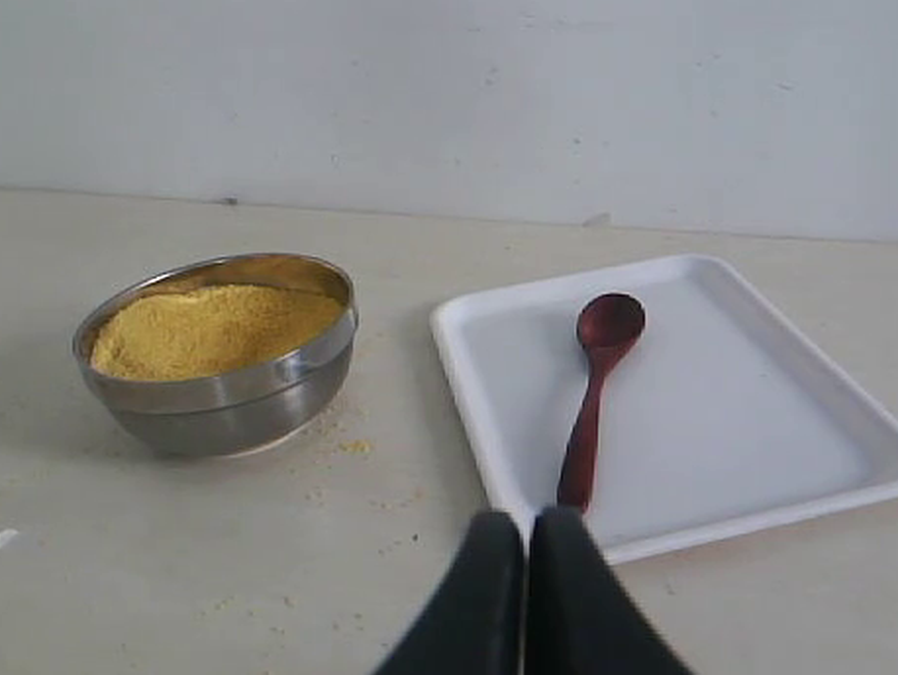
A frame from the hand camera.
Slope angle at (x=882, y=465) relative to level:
23°
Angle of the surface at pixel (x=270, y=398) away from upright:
15°
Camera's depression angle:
29°
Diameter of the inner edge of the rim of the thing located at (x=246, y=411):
132 millimetres
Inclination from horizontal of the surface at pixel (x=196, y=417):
73°
